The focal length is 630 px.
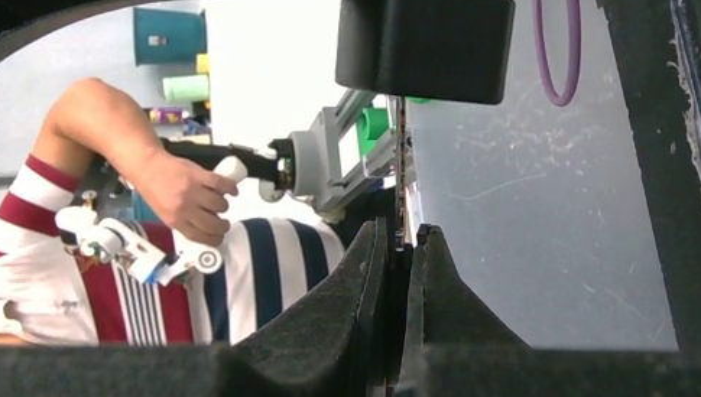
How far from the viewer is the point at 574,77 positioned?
1.403 feet

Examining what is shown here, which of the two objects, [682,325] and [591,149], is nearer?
[682,325]

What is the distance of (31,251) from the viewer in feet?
3.234

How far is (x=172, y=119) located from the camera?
8.455 ft

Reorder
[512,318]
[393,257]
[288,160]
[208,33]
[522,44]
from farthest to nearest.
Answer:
[208,33], [288,160], [512,318], [522,44], [393,257]

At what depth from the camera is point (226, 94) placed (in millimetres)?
2472

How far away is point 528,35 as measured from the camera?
484 mm

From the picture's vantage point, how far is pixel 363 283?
101 millimetres

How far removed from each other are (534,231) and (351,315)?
1.434ft

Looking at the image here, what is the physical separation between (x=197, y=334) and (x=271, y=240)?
0.182 metres

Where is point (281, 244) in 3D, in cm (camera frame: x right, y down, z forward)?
(-11.1, 7.5, 106.9)

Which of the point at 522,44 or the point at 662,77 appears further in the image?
the point at 522,44

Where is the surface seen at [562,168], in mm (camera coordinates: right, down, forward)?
(158, -22, 452)

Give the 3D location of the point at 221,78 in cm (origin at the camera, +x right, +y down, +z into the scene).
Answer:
(-49.1, -46.8, 248.3)

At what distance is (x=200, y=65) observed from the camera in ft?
8.685

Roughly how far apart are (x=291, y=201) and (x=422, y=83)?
1087 mm

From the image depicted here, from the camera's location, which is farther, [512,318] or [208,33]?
[208,33]

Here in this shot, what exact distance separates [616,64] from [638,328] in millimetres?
170

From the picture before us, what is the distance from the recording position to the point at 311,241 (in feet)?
3.567

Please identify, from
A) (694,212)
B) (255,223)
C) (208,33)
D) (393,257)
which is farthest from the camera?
(208,33)

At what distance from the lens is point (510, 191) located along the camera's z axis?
1.740 feet

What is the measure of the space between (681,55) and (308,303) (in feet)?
1.035

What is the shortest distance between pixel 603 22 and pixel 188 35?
8.119 ft
